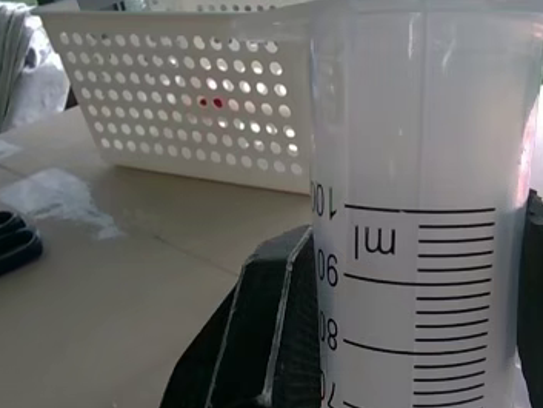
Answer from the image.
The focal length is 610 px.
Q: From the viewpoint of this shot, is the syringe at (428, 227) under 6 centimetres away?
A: no
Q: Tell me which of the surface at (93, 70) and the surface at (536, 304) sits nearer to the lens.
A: the surface at (536, 304)
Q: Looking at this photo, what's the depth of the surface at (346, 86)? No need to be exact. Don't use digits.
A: eight centimetres
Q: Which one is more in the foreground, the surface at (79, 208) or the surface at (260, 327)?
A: the surface at (260, 327)
